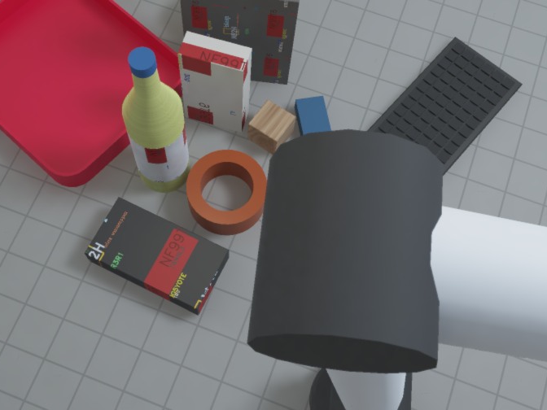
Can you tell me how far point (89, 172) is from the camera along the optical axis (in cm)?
102.5

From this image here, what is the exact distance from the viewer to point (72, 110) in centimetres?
108.3

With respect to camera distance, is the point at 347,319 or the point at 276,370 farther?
the point at 276,370

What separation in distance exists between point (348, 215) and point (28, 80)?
2.921 feet

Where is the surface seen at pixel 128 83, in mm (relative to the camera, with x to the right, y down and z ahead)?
(-228, -191, 1106)

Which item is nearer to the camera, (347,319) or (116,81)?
(347,319)

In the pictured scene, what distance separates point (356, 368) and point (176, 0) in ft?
2.99

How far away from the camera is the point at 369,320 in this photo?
1.050 feet

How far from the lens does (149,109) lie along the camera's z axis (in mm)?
843

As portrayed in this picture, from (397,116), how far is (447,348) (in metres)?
0.35

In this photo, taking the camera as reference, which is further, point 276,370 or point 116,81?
point 116,81

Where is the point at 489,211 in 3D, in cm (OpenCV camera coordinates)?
(31.9, 1.0, 106.5)

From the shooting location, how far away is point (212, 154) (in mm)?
1020

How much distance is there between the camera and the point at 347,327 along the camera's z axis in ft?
1.04

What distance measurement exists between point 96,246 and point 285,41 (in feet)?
1.29

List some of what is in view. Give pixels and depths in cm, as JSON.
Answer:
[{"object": "box", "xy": [158, 255], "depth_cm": 97.1}, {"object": "bottle", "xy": [155, 126], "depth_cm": 86.3}]

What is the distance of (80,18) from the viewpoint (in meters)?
1.14

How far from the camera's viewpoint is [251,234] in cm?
103.0
